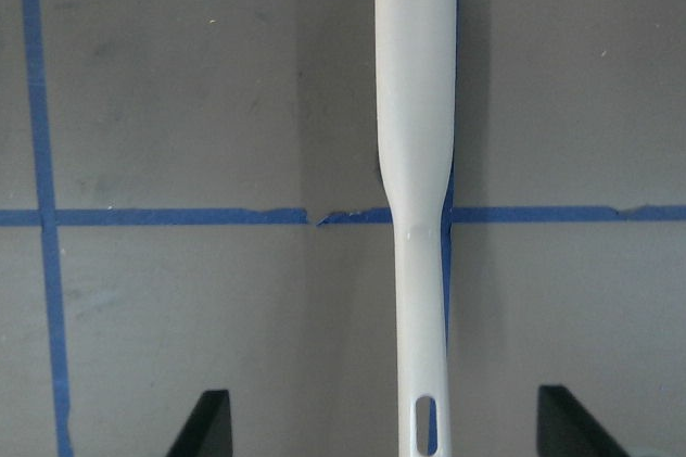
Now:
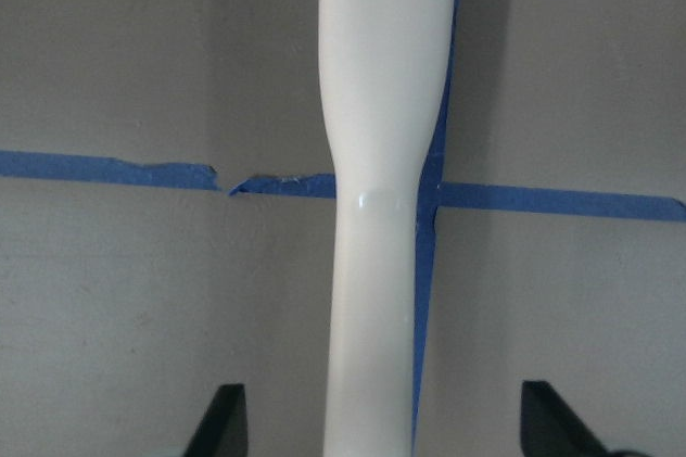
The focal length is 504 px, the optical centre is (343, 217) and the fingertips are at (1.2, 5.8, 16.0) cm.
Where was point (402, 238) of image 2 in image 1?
[432, 256]
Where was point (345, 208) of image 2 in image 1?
[399, 240]
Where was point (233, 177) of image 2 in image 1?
[319, 214]
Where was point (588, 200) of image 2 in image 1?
[551, 211]
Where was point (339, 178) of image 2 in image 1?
[394, 220]
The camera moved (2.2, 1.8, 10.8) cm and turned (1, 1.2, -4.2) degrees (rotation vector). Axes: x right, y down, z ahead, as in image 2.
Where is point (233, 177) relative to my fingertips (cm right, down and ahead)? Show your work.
Match in image 1: (319, 214)
Lens distortion: small
Without the rotation = (319, 214) rotated by (-1, -1.2, 4.2) degrees = (308, 221)
Shift in x = 308 - 233 = 75 px
Pixels from centre = 308 - 343 = -35 px
Depth = (focal length · move right - pixels from centre · move ahead) / shift = (504 · 2.2 - (-35) · 10.8) / 75 = (1108.8 - (-378)) / 75 = 1486.8 / 75 = 19.8 cm
Right of the camera = (x - centre x) · depth / focal length = (233 - 343) · 19.8 / 504 = -4.3 cm
Down from the camera = (y - centre y) · depth / focal length = (177 - 217) · 19.8 / 504 = -1.6 cm
Offset = (right, down, depth) - fingertips = (-4.3, -1.6, 19.8) - (1.2, 5.8, 16.0) = (-5.5, -7.4, 3.8) cm
Between the fingers? no
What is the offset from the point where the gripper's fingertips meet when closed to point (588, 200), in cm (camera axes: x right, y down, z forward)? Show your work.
Match in image 1: (551, 211)
Lens distortion: small
Without the rotation = (551, 211) rotated by (-1, -1.2, 4.2) degrees = (538, 235)
Shift in x = 538 - 588 = -50 px
Pixels from centre = 538 - 343 = 195 px
Depth = (focal length · move right - pixels from centre · move ahead) / shift = (504 · 2.2 - 195 · 10.8) / (-50) = (1108.8 - 2106) / (-50) = -997.2 / (-50) = 19.9 cm
Right of the camera = (x - centre x) · depth / focal length = (588 - 343) · 19.9 / 504 = 9.7 cm
Down from the camera = (y - centre y) · depth / focal length = (200 - 217) · 19.9 / 504 = -0.7 cm
Offset = (right, down, depth) - fingertips = (9.7, -0.7, 19.9) - (1.2, 5.8, 16.0) = (8.5, -6.5, 3.9) cm
Between the fingers? no
